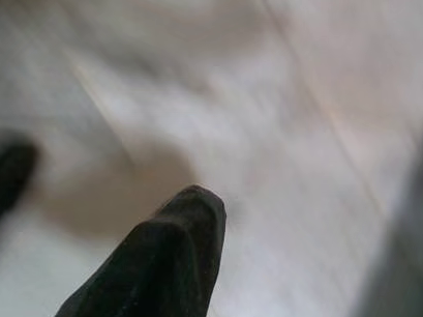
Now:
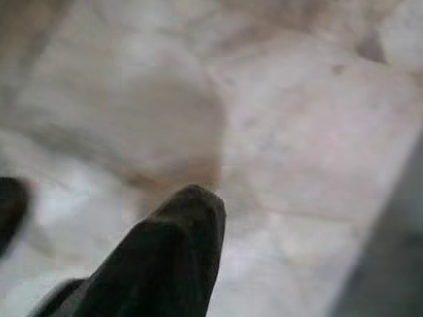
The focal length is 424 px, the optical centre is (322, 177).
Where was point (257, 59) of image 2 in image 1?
out of view
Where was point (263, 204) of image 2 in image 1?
[317, 106]
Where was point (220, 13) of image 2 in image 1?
out of view
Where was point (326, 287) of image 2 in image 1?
[384, 185]
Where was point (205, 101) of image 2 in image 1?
[253, 8]
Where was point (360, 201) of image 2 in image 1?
[410, 102]
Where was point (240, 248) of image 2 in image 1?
[299, 148]
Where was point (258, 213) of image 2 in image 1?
[313, 115]
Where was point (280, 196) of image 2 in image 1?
[333, 98]
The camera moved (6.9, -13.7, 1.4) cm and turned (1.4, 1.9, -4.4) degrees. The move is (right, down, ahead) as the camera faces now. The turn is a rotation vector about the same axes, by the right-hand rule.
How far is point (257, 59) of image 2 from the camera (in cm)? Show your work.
Same point in image 1: out of view, so can't triangulate
Depth by eye ≈ 66.7 cm
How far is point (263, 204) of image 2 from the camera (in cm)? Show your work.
Same point in image 1: (317, 106)
Lens distortion: small
Without the rotation = (317, 106) rotated by (-1.4, -1.9, 4.4) degrees = (308, 116)
Disparity in y = 116 - 204 = -88 px
Pixels from centre = 116 - 177 = -61 px
Depth = (focal length · move down - pixels from centre · move ahead) / disparity = (424 · (-13.7) - (-61) · 1.4) / (-88) = (-5808.8 - (-85.4)) / (-88) = -5723.4 / (-88) = 65.0 cm
